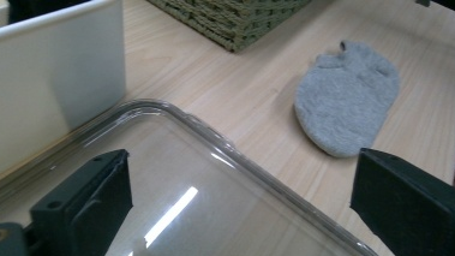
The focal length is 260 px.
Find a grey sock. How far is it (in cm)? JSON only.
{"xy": [349, 87], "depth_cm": 23.0}
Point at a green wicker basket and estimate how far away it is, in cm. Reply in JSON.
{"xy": [232, 21], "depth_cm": 21.8}
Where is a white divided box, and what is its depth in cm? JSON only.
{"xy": [43, 81], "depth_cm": 12.0}
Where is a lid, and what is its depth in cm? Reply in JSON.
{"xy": [220, 231], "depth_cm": 14.3}
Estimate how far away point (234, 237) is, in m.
0.142
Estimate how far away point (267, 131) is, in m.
0.192
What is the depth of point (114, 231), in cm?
7.9
